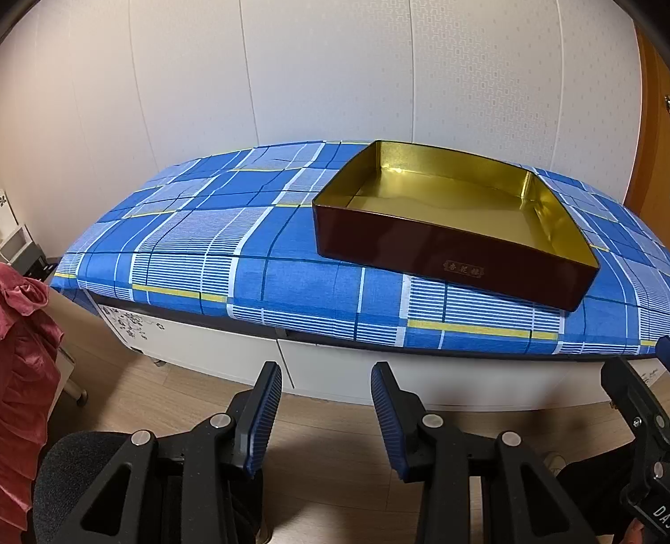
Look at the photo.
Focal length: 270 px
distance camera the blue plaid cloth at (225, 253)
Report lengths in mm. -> 282
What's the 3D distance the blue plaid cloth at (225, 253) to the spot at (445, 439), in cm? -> 27.4
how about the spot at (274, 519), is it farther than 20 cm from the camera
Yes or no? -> yes
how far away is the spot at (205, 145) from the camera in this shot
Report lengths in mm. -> 681
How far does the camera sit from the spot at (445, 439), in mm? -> 67
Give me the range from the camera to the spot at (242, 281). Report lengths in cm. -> 27.1
